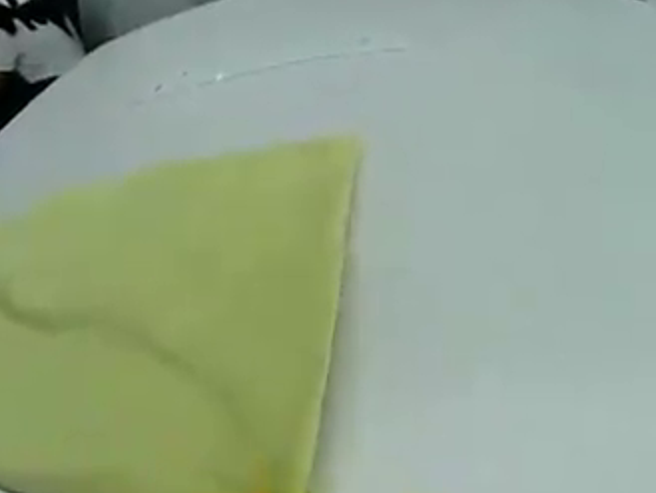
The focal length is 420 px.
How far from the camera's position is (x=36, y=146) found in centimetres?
44.8

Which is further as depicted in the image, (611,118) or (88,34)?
(88,34)

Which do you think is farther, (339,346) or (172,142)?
(172,142)

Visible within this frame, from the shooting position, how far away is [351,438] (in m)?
0.128

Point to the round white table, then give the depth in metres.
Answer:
(611,252), 0.160 metres

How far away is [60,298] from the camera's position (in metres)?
0.199

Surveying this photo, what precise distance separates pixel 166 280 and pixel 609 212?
0.222m

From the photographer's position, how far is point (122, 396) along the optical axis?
14.8 centimetres

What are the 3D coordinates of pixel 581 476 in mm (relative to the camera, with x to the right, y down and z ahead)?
(84, 68, 102)

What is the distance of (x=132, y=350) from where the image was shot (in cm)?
16.4

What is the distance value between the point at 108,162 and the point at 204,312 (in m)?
0.230

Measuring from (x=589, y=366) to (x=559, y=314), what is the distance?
0.025m

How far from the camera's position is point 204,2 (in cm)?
161.4

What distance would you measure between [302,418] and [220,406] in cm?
3.1

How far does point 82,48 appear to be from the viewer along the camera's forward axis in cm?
176.5

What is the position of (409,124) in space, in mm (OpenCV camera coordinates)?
(53, -78, 258)

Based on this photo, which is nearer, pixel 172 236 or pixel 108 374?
pixel 108 374

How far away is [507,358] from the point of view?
0.137 m
